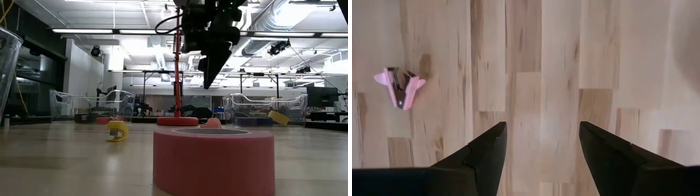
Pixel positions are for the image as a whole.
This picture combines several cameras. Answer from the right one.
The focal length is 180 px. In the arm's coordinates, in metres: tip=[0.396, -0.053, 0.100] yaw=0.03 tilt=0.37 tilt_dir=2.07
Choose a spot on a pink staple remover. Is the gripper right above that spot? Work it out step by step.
Pink staple remover: pixel (400, 86)
Going straight down, the gripper lands at: (552, 110)
Error right in the picture ≈ -0.195 m
Error up in the picture ≈ 0.029 m
Picture right, in the arm's axes = (cos(yaw), sin(yaw)) = (cos(0.03), sin(0.03)) = (1.000, 0.030)
Picture up, in the arm's axes = (-sin(yaw), cos(yaw)) = (-0.030, 1.000)
Move = error right × picture right + error up × picture up = -0.195 × (1.000, 0.030) + 0.029 × (-0.030, 1.000) = (-0.196, 0.023) m
Target = tip + move = (0.396, -0.053) + (-0.196, 0.023) = (0.200, -0.030) m
Length of the move = √((-0.196)² + 0.023²) = 0.197 m
Lined up (within 0.02 m)? 0.197 ≥ 0.02, so no
